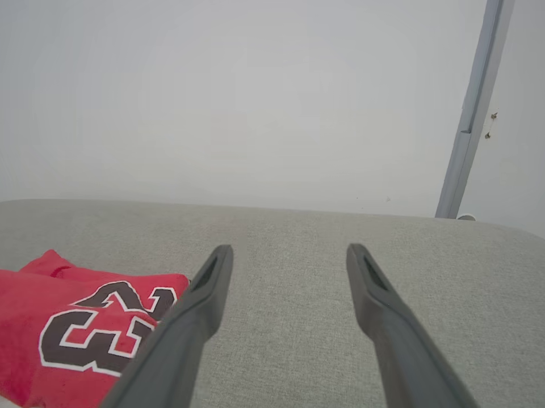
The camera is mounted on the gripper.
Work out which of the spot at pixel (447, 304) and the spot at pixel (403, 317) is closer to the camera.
The spot at pixel (403, 317).
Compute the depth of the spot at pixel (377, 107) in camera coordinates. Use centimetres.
Around 51.4 centimetres.
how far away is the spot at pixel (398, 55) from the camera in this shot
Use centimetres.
Around 46.8 centimetres.
